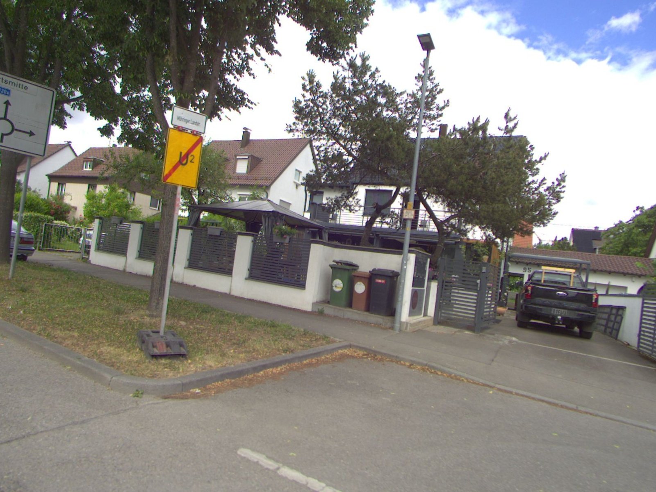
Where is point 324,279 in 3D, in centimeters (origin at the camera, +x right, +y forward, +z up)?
(-11, 1059, -84)

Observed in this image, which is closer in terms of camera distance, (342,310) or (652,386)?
(652,386)

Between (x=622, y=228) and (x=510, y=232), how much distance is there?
3087 cm

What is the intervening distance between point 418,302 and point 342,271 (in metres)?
1.94

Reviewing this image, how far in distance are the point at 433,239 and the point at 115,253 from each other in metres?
13.2

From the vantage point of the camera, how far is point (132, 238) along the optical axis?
14.0 m

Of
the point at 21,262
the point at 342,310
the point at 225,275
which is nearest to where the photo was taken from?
the point at 342,310

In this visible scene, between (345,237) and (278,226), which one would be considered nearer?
(278,226)

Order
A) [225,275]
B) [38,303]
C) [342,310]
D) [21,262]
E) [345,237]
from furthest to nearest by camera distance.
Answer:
[345,237], [21,262], [225,275], [342,310], [38,303]

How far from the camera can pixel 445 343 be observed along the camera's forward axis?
8.10 m

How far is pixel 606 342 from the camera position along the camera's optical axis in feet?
37.8

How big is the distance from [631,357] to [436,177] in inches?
230

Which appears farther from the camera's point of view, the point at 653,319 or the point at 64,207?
the point at 64,207

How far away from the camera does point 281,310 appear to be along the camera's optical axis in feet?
31.9

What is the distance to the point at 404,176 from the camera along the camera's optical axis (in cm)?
909

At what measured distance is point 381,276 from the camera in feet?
30.6

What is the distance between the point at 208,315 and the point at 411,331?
14.1ft

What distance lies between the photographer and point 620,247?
3239 centimetres

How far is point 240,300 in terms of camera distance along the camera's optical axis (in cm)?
1058

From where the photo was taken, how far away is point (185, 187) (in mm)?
4853

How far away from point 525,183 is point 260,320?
22.2 feet

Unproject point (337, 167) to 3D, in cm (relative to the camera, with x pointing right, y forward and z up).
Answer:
(26, 1132, 208)

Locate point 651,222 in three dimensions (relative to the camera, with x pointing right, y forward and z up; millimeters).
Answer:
(24593, 31556, 1731)
